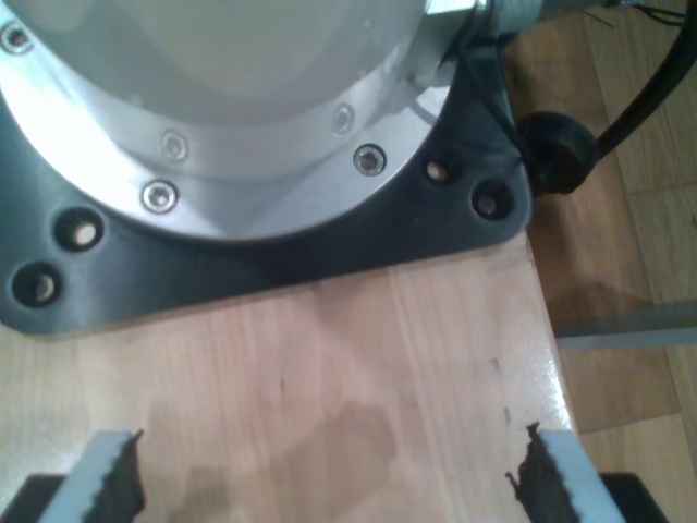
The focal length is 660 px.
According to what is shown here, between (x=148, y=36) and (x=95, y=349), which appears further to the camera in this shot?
(x=95, y=349)

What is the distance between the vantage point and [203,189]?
14.0 cm

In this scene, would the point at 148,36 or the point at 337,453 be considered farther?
the point at 337,453

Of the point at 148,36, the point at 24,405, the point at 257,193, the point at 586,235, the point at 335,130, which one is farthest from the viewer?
the point at 586,235

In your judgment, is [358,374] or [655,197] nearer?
[358,374]

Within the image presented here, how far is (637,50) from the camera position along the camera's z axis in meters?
1.122

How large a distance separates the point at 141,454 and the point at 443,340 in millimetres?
87

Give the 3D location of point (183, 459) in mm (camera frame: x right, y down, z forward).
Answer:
(-44, 51, 176)

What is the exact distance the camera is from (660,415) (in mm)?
1015

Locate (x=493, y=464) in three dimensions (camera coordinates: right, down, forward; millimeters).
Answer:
(40, 55, 186)

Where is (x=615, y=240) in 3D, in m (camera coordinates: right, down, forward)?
(0.405, -0.040, 1.019)

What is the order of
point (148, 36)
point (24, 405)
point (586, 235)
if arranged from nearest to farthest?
point (148, 36), point (24, 405), point (586, 235)

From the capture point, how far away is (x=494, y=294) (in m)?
0.192

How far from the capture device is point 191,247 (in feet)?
0.546

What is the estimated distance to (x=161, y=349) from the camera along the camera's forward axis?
179mm

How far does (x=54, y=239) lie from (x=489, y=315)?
0.120 meters

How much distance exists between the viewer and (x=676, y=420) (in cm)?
101.6

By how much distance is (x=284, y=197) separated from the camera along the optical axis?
0.152 m

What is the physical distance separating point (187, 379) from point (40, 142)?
70 mm

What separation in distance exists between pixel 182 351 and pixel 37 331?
1.42 inches

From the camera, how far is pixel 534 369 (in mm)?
190

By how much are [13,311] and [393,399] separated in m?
0.102

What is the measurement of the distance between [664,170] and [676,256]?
13.5 centimetres
